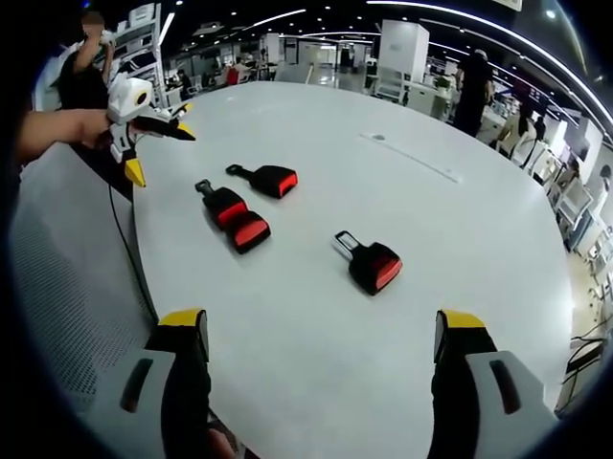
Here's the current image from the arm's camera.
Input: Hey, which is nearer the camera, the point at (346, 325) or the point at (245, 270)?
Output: The point at (346, 325).
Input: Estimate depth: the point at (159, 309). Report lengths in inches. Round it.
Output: Roughly 7 inches.
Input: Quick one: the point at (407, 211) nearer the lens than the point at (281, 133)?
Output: Yes.
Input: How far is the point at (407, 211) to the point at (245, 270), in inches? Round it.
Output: Roughly 11 inches.
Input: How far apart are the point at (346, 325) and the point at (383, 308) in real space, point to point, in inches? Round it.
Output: Roughly 2 inches.
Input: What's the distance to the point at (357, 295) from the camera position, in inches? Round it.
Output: Roughly 9 inches.
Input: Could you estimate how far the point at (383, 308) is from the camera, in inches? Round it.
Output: Roughly 8 inches.
